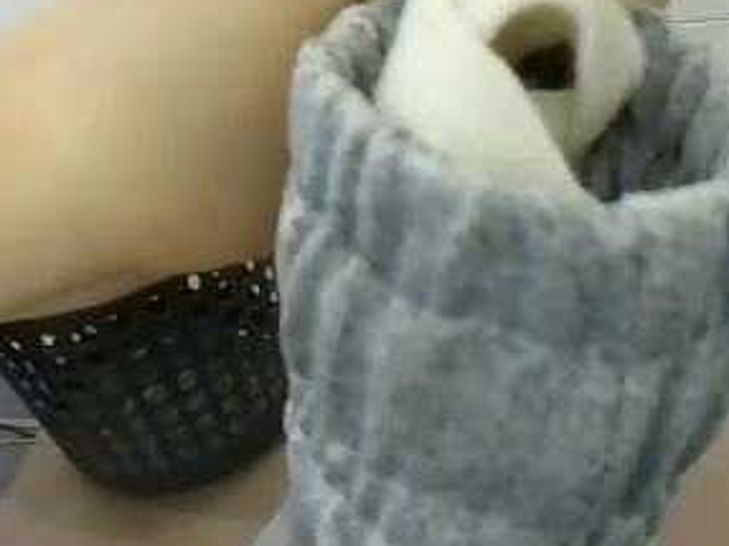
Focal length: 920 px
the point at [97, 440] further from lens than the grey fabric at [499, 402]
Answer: Yes.
